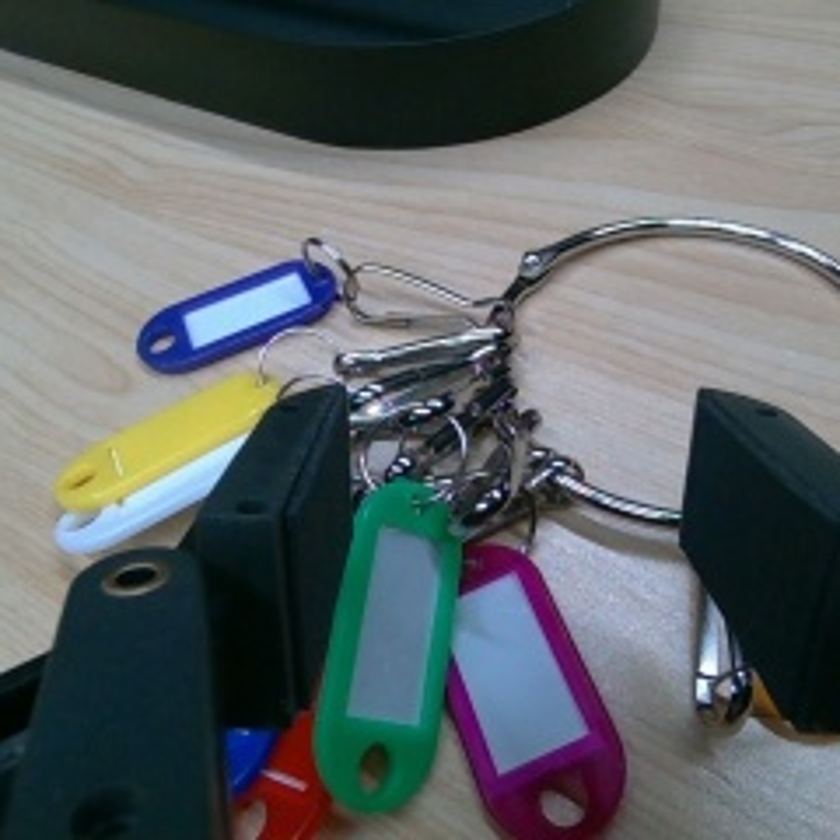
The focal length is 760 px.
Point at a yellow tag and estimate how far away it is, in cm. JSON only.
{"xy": [208, 418], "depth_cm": 15.1}
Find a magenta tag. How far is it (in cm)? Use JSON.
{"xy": [526, 708], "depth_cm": 11.5}
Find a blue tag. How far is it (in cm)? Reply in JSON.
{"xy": [229, 320], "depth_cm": 17.4}
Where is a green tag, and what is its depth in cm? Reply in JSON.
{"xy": [379, 715], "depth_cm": 10.9}
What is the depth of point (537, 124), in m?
0.217
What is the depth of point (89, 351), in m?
0.176
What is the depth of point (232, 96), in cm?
22.6
